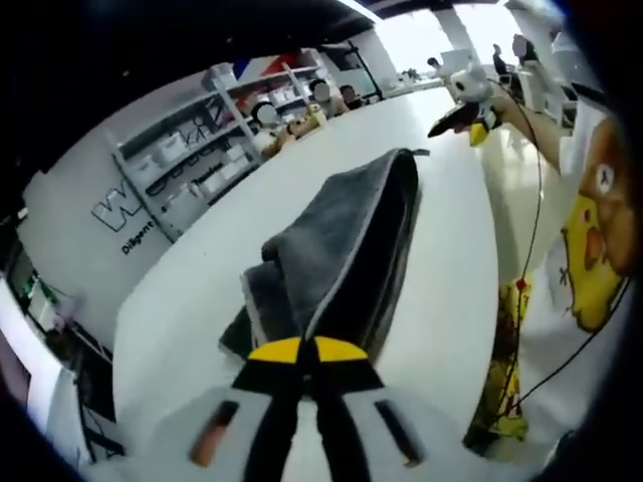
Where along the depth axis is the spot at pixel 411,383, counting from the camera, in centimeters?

11.7

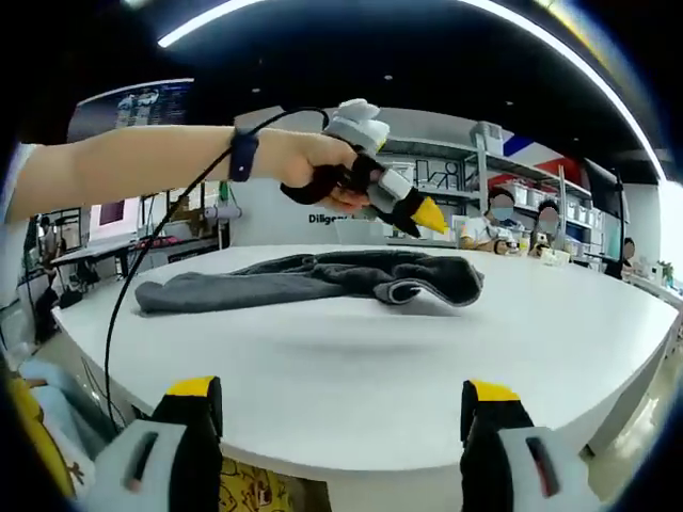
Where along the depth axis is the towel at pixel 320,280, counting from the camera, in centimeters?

43.1

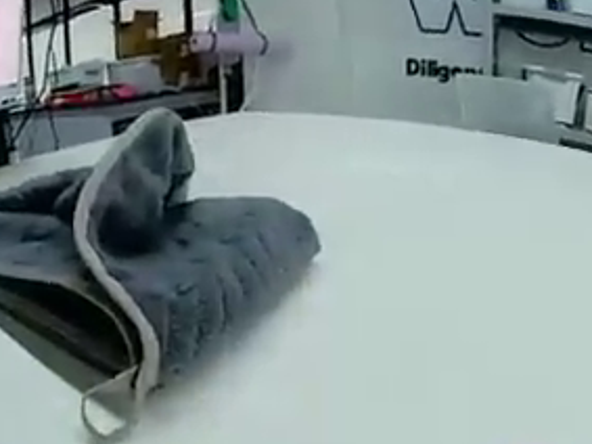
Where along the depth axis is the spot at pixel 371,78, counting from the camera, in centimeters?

276.4

